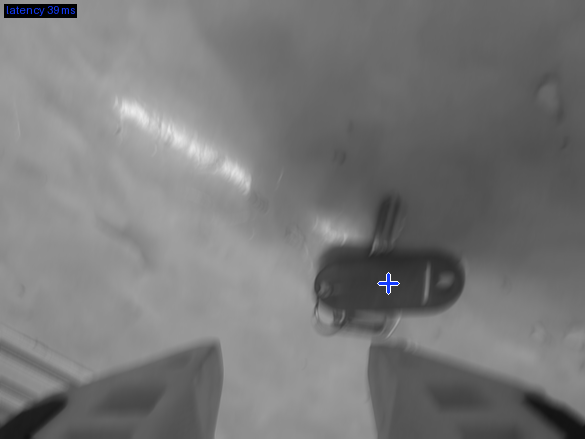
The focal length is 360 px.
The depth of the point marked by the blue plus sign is 5 inches.
